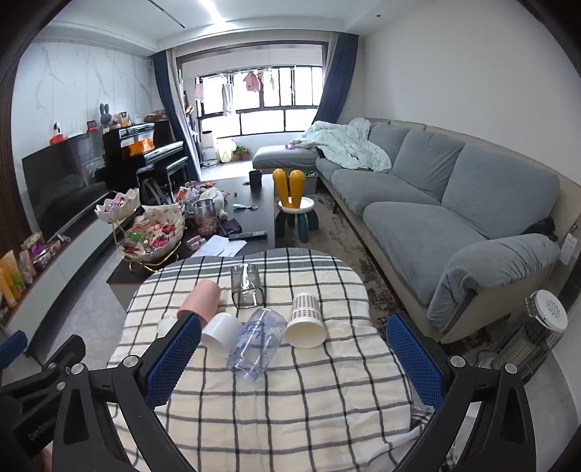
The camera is 36.7 cm above the table.
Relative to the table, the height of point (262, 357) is 5.0 cm.
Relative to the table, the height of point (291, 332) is 4.4 cm.
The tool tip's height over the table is 26.4 cm.
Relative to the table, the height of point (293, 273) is 0.0 cm.
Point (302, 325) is 6.0 cm above the table.
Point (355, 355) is 0.0 cm above the table.
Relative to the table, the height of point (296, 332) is 4.4 cm.
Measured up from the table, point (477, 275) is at 6.9 cm.
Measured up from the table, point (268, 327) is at 6.4 cm.
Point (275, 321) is 6.3 cm above the table.
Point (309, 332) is 4.4 cm above the table.
